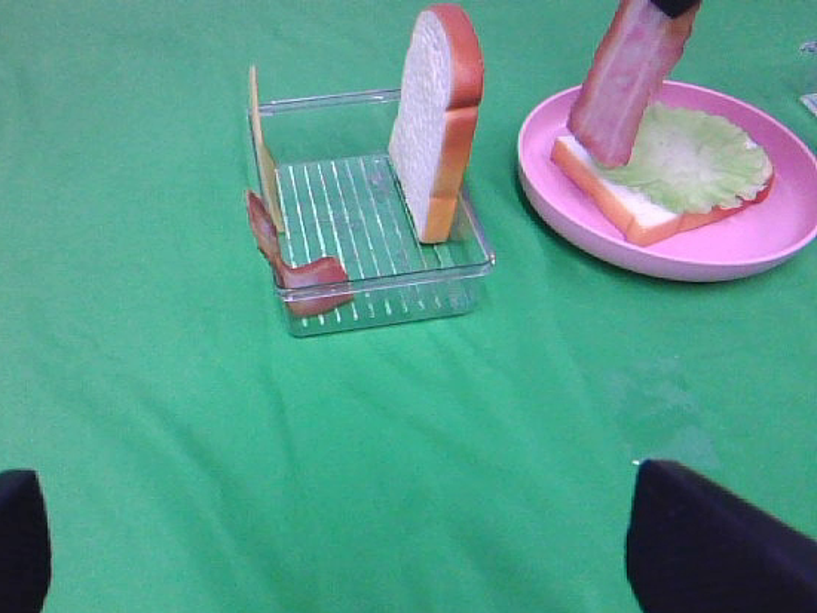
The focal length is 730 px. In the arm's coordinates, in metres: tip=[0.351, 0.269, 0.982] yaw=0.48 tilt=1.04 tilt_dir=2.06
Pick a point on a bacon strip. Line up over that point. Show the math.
Bacon strip: pixel (643, 43)
Where the gripper would land: below the picture
Error right in the picture ~ 0.182 m
Error up in the picture ~ 0.355 m
Picture right, in the arm's axes = (cos(yaw), sin(yaw)) = (cos(0.48), sin(0.48)) = (0.887, 0.462)
Picture up, in the arm's axes = (-sin(yaw), cos(yaw)) = (-0.462, 0.887)
Move = error right * picture right + error up * picture up = 0.182 * (0.887, 0.462) + 0.355 * (-0.462, 0.887) = (-0.003, 0.399) m
Goal = tip + move = (0.351, 0.269) + (-0.003, 0.399) = (0.348, 0.668) m
Length of the move = sqrt((-0.003)**2 + 0.399**2) = 0.399 m
Lined up before moving (within 0.02 m)? 0.399 >= 0.02, so no
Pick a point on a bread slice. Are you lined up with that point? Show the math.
Bread slice: pixel (441, 80)
Where the gripper would land: below the picture
Error right in the picture ~ 0.062 m
Error up in the picture ~ 0.341 m
Picture right, in the arm's axes = (cos(yaw), sin(yaw)) = (cos(0.48), sin(0.48)) = (0.887, 0.462)
Picture up, in the arm's axes = (-sin(yaw), cos(yaw)) = (-0.462, 0.887)
Move = error right * picture right + error up * picture up = 0.062 * (0.887, 0.462) + 0.341 * (-0.462, 0.887) = (-0.103, 0.331) m
Goal = tip + move = (0.351, 0.269) + (-0.103, 0.331) = (0.248, 0.600) m
Length of the move = sqrt((-0.103)**2 + 0.331**2) = 0.347 m
Lined up (within 0.02 m)? 0.347 >= 0.02, so no
